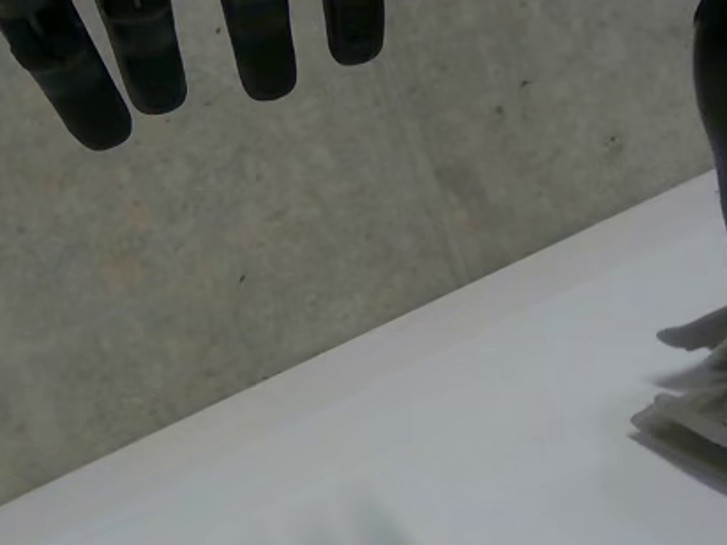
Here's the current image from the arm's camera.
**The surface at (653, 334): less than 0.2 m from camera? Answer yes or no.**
no

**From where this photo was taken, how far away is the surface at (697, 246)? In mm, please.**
537 mm

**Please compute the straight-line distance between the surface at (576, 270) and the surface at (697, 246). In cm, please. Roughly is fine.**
10 cm

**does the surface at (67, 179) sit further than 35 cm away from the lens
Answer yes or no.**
yes

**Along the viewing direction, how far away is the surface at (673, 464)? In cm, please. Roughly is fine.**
27 cm

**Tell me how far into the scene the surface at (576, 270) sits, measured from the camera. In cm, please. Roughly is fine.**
60 cm

